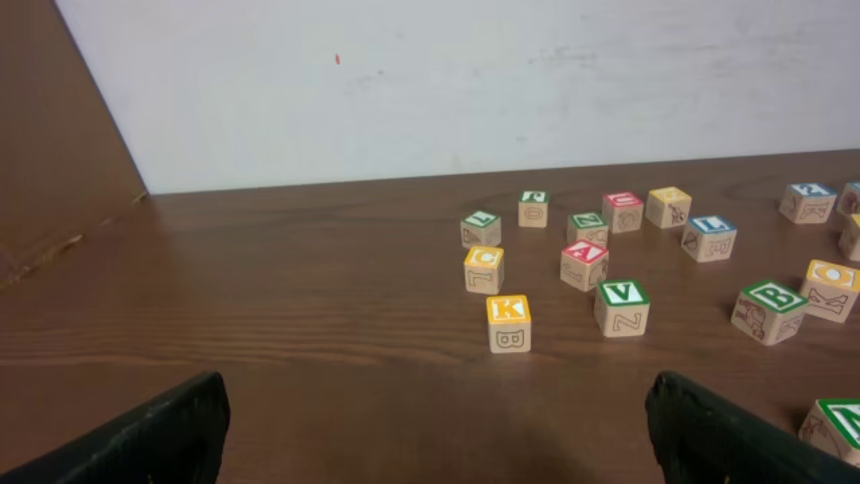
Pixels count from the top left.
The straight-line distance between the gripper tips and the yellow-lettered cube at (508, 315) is 228 millimeters.
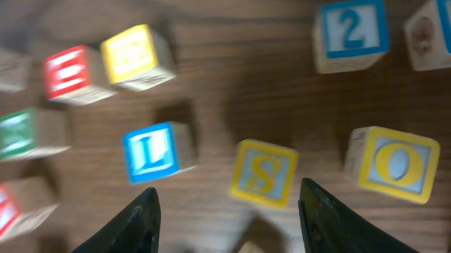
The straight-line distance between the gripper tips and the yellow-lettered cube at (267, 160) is 42 millimeters.
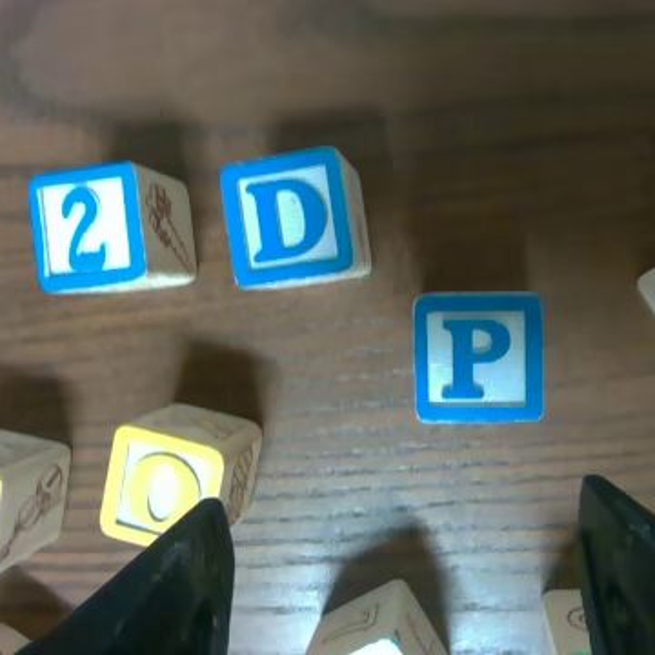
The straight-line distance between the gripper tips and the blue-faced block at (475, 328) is 58 millimeters.
